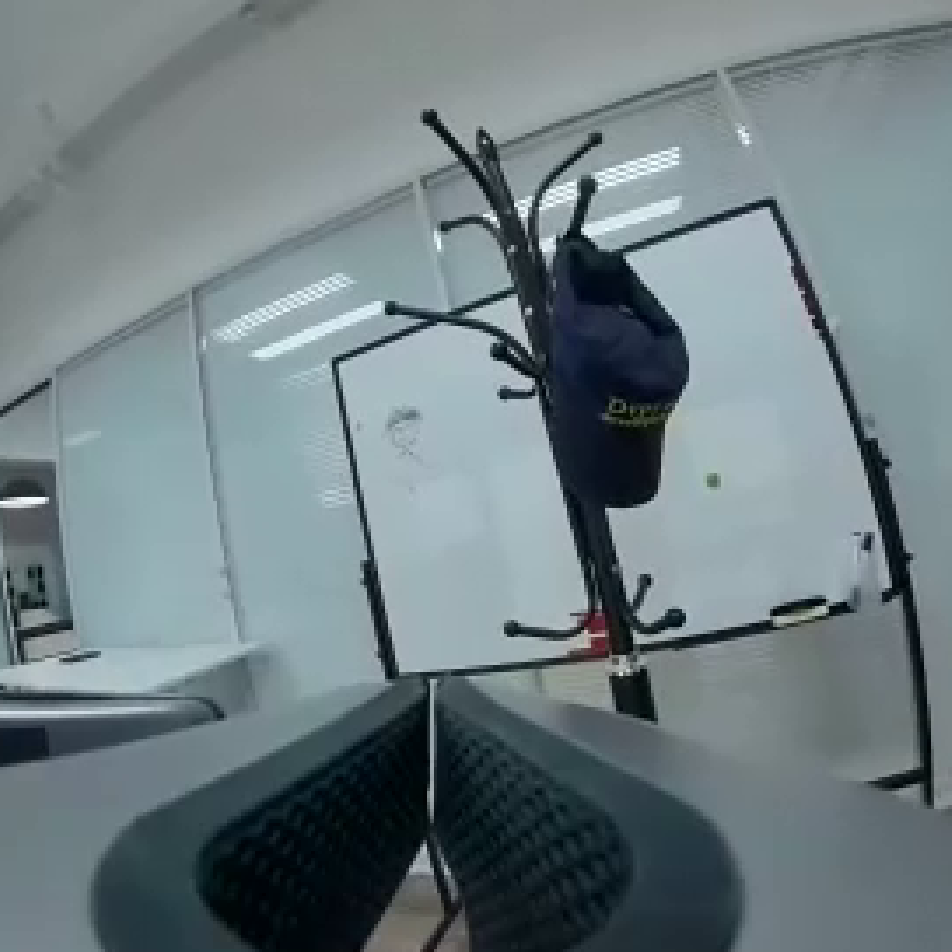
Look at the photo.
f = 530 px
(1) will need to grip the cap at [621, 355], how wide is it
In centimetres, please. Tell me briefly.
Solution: Around 12.9 cm, I'd say.
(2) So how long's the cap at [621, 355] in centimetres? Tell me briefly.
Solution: Maybe 25.1 cm.
